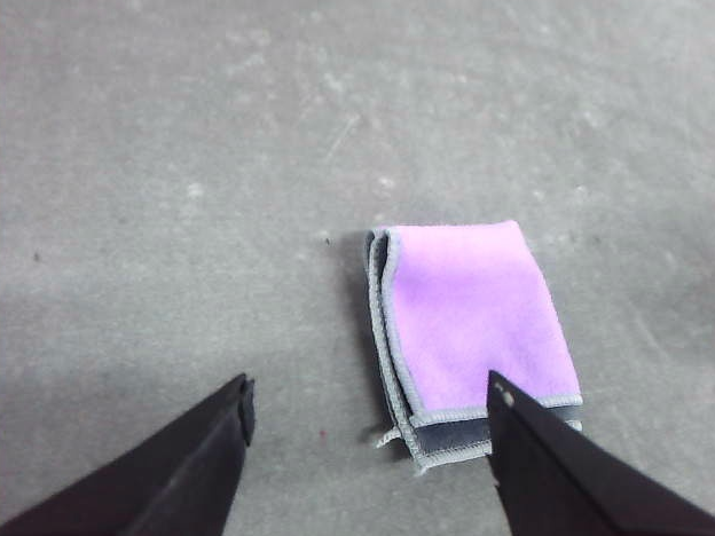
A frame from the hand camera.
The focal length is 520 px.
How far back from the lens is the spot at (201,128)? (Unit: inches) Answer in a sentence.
The camera is separated from the spot at (201,128) by 12.8 in.
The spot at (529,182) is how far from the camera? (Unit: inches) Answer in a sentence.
From where the picture was taken, the spot at (529,182) is about 16.0 in away.
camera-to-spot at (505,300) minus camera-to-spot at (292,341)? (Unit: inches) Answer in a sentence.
Compared with the spot at (292,341), the spot at (505,300) is farther from the lens by 1.8 in.
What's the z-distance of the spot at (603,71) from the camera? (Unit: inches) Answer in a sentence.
The distance from the camera to the spot at (603,71) is 21.0 in.
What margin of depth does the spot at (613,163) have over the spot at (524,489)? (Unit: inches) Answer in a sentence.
The camera's distance to the spot at (613,163) is greater than its distance to the spot at (524,489) by 14.1 in.
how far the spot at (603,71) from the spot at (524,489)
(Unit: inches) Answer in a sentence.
Taking depth into account, the spot at (603,71) and the spot at (524,489) are 21.4 in apart.
